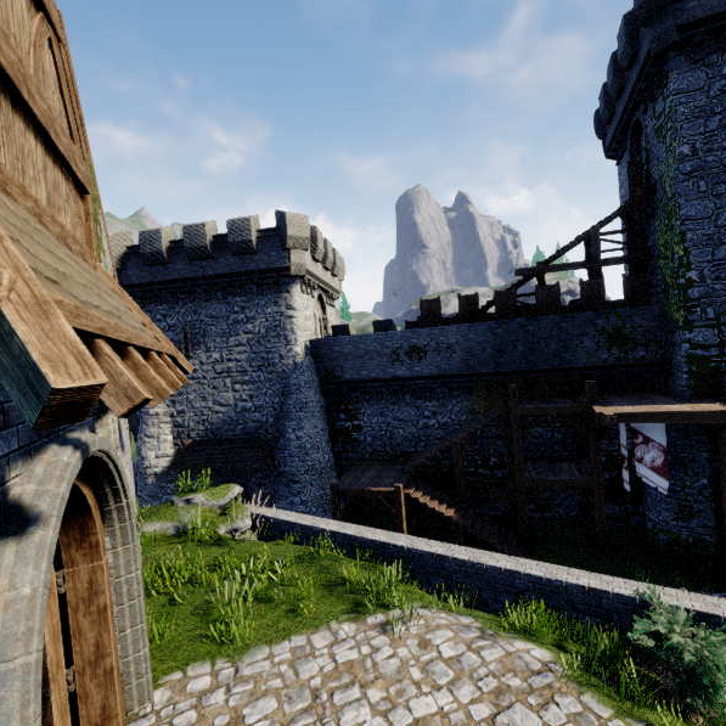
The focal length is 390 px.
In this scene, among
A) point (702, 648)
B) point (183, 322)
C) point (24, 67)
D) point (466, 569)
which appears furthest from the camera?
point (183, 322)

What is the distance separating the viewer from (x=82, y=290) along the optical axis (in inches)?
108

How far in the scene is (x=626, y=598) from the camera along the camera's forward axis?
674 cm

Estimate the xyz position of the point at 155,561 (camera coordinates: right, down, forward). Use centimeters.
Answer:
(-493, 470, 943)

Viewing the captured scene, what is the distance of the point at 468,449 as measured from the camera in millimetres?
20845

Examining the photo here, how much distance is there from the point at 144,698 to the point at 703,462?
18.4m

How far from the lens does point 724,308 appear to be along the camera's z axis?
14.8 m

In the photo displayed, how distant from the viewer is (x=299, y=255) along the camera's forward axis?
20.9m

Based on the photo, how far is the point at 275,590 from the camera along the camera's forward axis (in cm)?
737

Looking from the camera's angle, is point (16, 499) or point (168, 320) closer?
point (16, 499)

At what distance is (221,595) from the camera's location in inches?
307

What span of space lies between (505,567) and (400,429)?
46.2 feet

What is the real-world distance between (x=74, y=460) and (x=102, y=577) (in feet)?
8.70

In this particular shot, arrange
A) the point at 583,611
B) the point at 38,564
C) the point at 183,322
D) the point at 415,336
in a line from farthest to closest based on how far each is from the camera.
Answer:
1. the point at 183,322
2. the point at 415,336
3. the point at 583,611
4. the point at 38,564

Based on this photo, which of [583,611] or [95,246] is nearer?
[95,246]

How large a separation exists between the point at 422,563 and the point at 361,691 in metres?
3.89

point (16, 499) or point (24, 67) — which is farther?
point (24, 67)

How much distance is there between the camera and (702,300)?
49.4ft

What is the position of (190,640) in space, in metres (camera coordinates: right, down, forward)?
(-2.86, 4.59, 6.57)

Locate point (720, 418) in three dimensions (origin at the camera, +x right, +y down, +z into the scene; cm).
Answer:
(1194, 185, 1270)

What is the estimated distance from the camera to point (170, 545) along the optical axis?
33.1 ft

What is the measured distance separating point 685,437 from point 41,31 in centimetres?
2043

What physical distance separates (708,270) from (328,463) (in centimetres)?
1915
